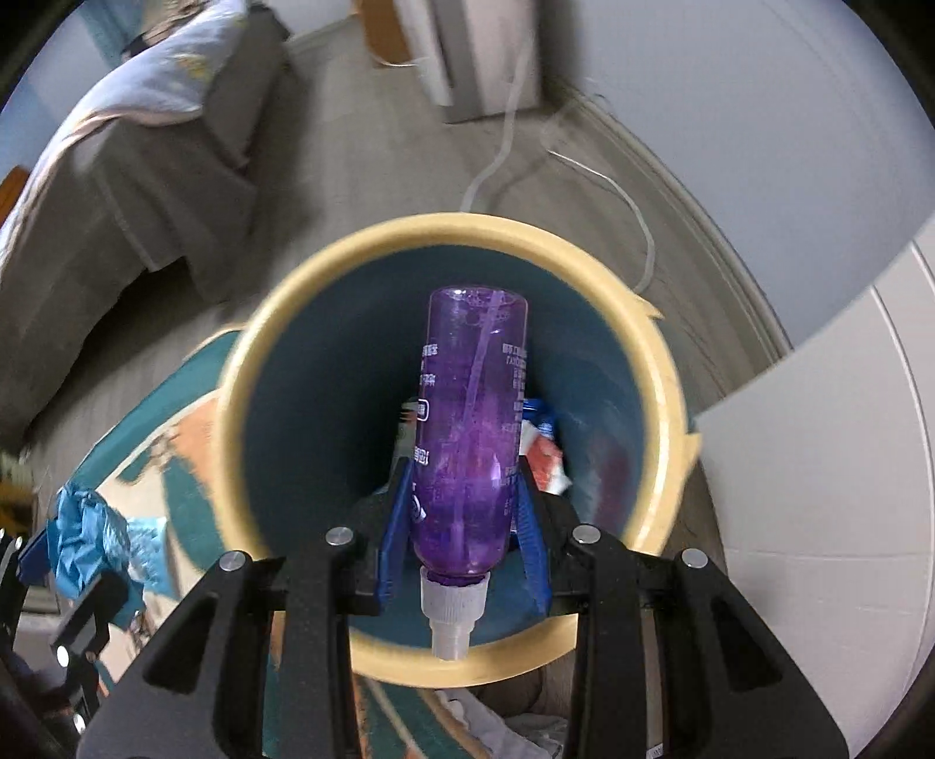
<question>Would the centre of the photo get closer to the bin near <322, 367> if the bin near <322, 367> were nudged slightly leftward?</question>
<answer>No.</answer>
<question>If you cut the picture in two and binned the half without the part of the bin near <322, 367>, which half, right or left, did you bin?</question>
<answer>Right.</answer>
